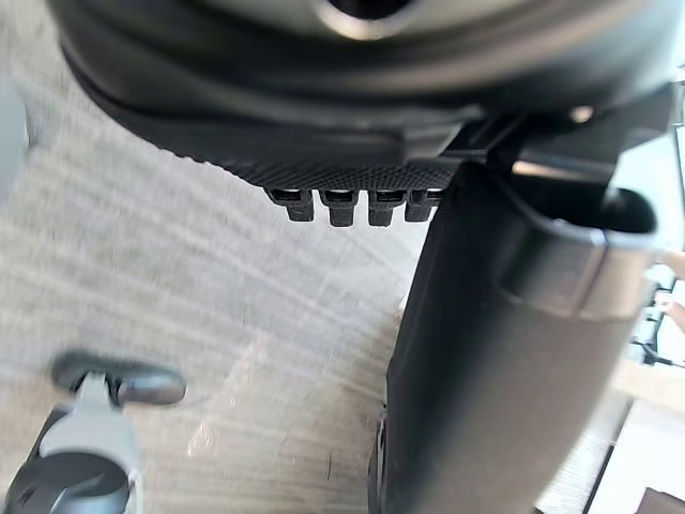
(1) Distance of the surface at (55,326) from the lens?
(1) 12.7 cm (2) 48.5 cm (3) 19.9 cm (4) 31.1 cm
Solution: (2)
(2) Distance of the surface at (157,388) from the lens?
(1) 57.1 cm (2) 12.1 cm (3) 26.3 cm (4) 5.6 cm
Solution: (1)
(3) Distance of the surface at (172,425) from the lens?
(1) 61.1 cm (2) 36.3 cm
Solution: (1)
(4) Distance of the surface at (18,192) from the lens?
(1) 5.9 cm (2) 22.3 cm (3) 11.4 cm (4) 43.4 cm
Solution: (4)
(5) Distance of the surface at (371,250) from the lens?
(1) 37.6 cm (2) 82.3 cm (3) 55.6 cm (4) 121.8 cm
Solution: (2)
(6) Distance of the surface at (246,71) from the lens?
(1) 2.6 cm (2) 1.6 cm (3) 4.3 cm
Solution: (3)
